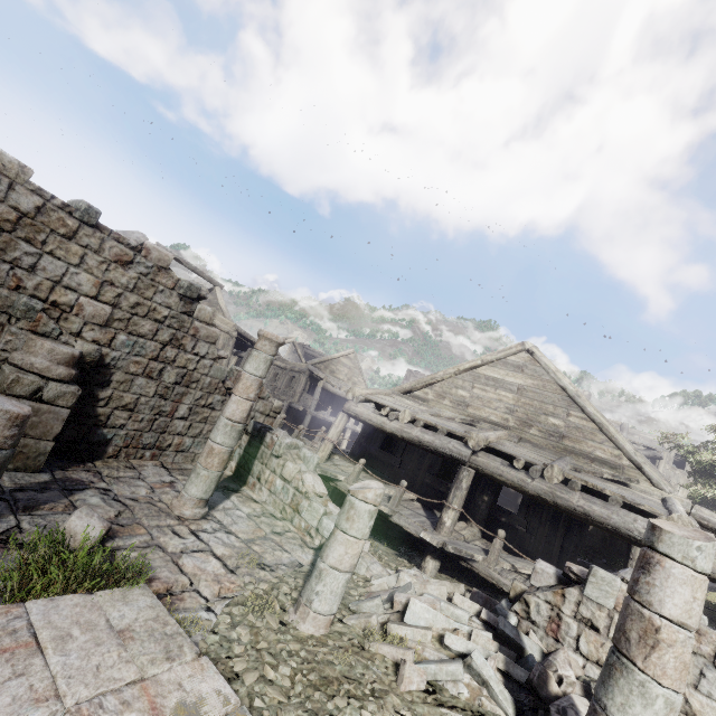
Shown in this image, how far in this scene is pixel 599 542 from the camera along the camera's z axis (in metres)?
20.0

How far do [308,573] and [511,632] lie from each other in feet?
11.6

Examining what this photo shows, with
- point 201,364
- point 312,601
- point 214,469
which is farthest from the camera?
point 201,364

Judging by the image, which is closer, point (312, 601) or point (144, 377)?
point (312, 601)

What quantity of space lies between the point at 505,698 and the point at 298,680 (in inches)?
102

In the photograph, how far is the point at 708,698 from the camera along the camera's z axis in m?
4.67

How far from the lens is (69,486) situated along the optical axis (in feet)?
20.9

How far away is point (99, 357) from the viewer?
279 inches

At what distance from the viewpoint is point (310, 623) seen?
16.3 feet

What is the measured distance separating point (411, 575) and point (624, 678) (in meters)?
4.33

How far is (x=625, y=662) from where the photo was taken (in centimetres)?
329

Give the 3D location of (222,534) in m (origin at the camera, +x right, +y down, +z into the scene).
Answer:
(-2.64, 3.42, 6.95)

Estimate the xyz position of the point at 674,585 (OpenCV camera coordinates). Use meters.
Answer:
(2.89, 2.08, 3.28)

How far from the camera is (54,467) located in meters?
6.80

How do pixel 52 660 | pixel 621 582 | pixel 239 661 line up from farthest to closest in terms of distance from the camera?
pixel 621 582, pixel 239 661, pixel 52 660

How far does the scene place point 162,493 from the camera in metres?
7.56

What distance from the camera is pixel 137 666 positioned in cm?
318

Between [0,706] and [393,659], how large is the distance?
4.12 metres

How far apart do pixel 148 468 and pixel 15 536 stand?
3.87 m

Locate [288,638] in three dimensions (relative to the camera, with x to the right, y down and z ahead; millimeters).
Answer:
(-912, 3654, 4668)

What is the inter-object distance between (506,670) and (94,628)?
496 cm

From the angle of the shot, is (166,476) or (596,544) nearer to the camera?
(166,476)

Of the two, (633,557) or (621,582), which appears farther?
(633,557)
